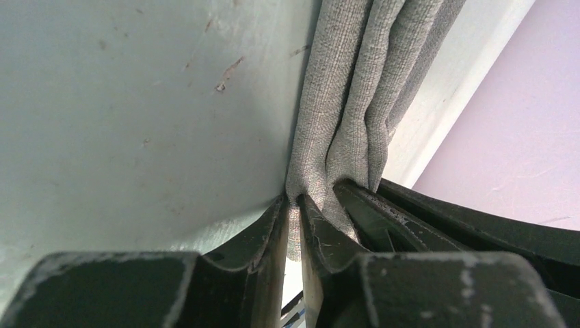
distance from the spot at column 275, row 179 to the spot at column 381, row 132 (m): 0.051
further back: the spot at column 72, row 285 or the spot at column 358, row 210: spot at column 358, row 210
the spot at column 102, row 167 camera range (m): 0.065
